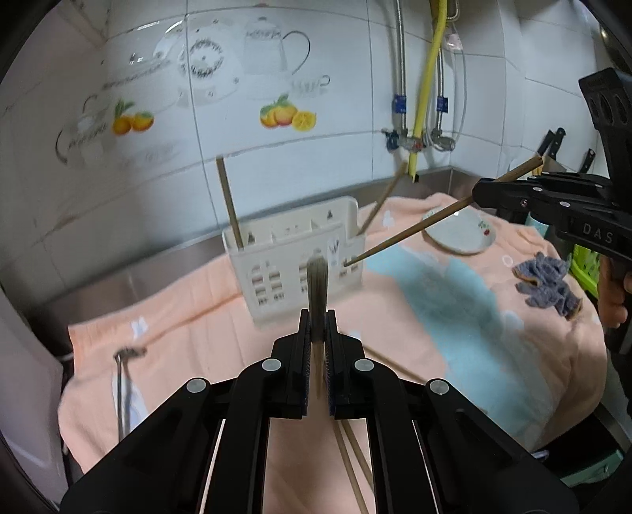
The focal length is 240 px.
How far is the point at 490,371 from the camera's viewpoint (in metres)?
0.245

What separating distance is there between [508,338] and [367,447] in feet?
0.891

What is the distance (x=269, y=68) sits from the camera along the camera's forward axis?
0.287 m

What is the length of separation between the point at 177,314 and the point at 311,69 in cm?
45.7

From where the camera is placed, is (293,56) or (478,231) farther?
(478,231)

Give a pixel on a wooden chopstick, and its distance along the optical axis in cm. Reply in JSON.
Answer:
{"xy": [316, 295], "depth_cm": 10.8}

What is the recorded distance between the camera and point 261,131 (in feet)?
1.115

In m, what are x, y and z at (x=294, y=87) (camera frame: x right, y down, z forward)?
(-0.038, -0.270, 0.324)

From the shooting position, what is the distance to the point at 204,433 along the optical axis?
0.168 ft

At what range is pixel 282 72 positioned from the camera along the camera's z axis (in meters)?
0.300

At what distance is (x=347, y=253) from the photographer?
13.43 inches

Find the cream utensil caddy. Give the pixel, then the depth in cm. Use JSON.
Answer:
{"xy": [294, 265], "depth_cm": 30.6}

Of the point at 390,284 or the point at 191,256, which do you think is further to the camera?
the point at 390,284

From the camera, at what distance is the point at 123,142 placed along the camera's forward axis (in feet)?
0.755

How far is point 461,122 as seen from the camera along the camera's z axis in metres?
0.522

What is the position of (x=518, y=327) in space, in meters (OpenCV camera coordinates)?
(0.333, 0.121, 0.291)

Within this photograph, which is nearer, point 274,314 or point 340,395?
point 340,395

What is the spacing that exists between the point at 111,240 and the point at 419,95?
2.238 ft

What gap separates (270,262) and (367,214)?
0.277m
